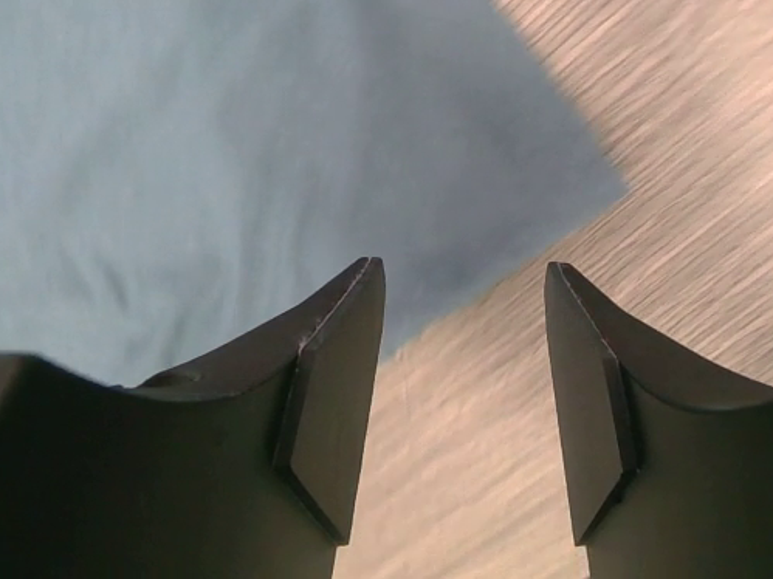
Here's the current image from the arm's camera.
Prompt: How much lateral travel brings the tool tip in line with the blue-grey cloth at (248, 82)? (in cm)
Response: 7.8 left

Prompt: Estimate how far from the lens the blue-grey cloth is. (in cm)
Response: 21.7

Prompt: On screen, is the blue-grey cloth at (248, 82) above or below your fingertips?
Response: above

